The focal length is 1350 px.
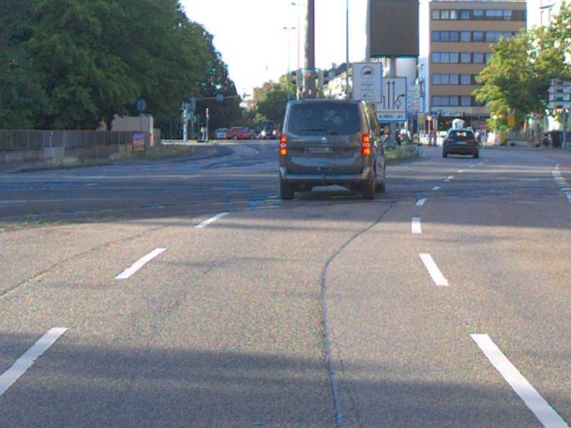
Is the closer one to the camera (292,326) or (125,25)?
(292,326)

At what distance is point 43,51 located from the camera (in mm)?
67815

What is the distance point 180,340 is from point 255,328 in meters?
0.76

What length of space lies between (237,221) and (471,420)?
12.6 metres

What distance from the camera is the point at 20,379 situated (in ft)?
25.8

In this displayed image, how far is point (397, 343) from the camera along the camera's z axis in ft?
30.1

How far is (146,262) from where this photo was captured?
1394cm

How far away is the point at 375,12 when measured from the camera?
65792mm

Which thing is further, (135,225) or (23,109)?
(23,109)

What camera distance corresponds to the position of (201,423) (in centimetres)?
683

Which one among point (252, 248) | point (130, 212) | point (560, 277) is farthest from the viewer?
point (130, 212)

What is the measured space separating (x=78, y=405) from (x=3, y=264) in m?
6.64

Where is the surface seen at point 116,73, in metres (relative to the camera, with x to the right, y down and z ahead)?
(-8.78, -6.94, 70.17)

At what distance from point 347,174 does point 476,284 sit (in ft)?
42.8

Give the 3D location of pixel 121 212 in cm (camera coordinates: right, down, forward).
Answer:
(-256, -2, 2111)

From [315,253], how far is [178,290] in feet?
11.8

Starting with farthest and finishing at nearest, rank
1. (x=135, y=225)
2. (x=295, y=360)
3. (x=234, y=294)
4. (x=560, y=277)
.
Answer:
(x=135, y=225) > (x=560, y=277) > (x=234, y=294) > (x=295, y=360)

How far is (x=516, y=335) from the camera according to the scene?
9503 mm

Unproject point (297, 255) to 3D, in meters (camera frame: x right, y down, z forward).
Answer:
(0.12, 0.43, 14.76)

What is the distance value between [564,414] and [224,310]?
416cm

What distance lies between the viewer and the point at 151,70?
7574cm

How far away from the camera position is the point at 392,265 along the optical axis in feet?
45.5

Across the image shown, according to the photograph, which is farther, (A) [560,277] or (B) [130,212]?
(B) [130,212]
